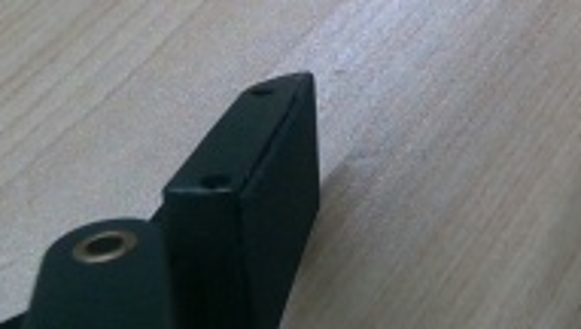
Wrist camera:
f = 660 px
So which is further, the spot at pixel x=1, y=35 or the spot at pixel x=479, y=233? the spot at pixel x=1, y=35
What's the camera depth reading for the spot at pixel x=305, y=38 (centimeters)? about 12.2 centimeters
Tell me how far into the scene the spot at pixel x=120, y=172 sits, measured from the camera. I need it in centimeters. about 11.8 centimeters
